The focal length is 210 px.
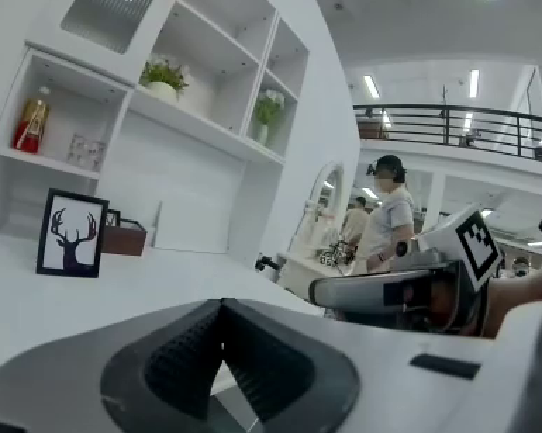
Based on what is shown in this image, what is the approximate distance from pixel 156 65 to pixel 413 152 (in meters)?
4.223

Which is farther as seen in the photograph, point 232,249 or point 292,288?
point 292,288

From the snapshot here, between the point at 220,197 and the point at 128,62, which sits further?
the point at 220,197

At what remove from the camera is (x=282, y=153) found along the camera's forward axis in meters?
0.959

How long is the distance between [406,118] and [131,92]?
199.21 inches

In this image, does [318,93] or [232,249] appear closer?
[232,249]

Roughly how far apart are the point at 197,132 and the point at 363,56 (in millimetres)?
5160

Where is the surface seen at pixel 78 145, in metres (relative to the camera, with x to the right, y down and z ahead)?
(-0.462, -0.168, 0.362)

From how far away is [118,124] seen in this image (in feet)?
1.341

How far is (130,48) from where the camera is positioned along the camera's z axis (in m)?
0.353

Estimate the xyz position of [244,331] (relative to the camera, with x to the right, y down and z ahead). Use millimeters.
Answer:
(-10, 52, 92)

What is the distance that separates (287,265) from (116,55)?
4.972 feet

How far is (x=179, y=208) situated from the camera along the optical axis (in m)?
0.862

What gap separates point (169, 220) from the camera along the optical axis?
0.826 meters

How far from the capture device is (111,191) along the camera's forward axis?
0.628m

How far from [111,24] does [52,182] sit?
530mm

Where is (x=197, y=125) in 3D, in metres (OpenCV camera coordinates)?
(-0.243, -0.314, 0.656)

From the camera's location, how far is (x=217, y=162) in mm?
967

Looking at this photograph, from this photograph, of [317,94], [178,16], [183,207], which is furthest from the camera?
[317,94]

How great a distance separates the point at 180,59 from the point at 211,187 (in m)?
0.594

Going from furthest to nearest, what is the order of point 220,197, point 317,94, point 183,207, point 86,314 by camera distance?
point 317,94 → point 220,197 → point 183,207 → point 86,314

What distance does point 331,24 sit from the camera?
3.806 meters

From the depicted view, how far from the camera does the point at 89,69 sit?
30.8 cm
